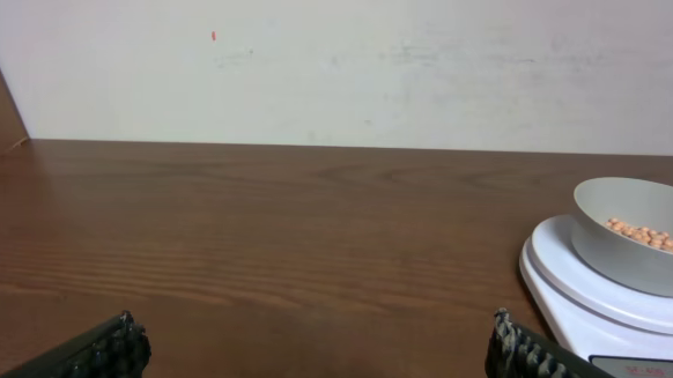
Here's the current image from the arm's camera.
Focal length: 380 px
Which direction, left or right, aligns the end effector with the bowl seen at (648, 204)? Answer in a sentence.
To bring the tool in line with the bowl seen at (648, 204), nudge it right.

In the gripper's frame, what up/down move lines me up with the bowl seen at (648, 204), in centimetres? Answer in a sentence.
For the arm to point straight at the bowl seen at (648, 204), its up/down shift in the end effector's frame is 7.0 cm down.

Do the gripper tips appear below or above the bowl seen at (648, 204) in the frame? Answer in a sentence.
In the frame, the gripper tips are below the bowl seen at (648, 204).

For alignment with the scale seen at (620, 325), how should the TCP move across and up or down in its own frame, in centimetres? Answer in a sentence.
The alignment correction needed for the scale seen at (620, 325) in the end effector's frame is 21.7 cm to the right and 12.2 cm down.

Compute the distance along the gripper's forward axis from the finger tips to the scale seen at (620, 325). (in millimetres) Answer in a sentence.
Along where the gripper points, the separation between its tips and the scale seen at (620, 325) is 135 mm.

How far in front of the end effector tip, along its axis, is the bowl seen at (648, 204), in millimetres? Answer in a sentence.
Depth-wise, along the approach, the bowl seen at (648, 204) lies in front of the fingers by 230 mm.

